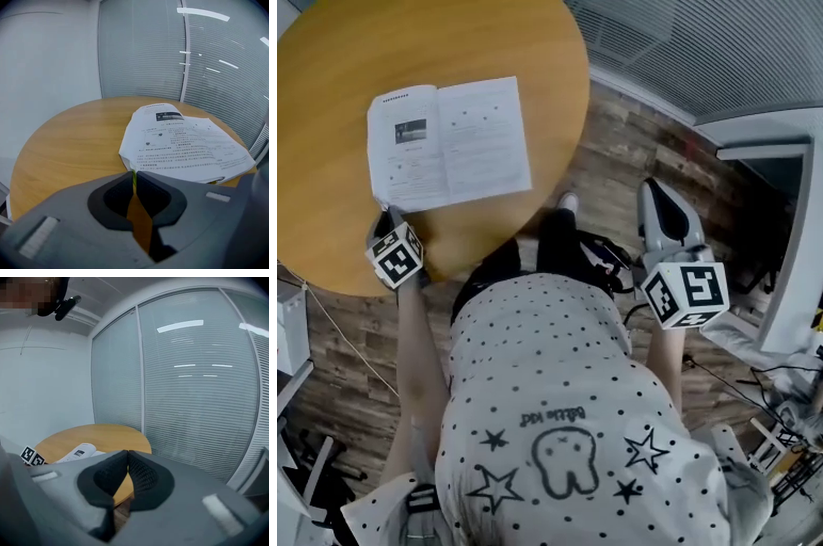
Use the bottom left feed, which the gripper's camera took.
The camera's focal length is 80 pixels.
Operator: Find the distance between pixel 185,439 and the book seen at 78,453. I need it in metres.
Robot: around 0.83 m
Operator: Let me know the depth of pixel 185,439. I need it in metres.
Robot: around 0.64 m
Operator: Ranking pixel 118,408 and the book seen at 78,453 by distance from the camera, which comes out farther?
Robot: pixel 118,408
